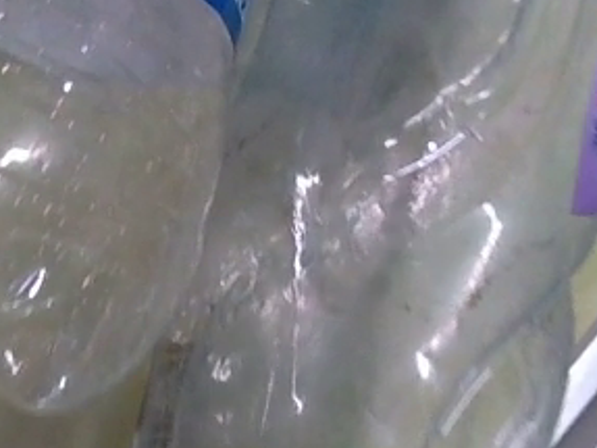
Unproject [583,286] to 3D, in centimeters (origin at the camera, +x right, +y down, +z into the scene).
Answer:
(5.7, 1.3, 17.2)

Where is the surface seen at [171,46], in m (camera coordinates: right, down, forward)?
(-0.013, -0.018, 0.084)

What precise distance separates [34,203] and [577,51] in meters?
0.067

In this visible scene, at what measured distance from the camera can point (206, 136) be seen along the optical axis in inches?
3.59

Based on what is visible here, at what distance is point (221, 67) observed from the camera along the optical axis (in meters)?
0.092

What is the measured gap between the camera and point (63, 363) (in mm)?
84

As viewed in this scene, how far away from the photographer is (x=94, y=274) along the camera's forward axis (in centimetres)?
8.1

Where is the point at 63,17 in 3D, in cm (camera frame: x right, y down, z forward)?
(-2.2, -2.0, 7.7)

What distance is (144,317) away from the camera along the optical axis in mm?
88

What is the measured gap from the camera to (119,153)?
0.081 meters

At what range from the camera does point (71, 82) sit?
0.252ft

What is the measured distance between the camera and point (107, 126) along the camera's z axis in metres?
0.079

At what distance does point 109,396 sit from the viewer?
0.135m
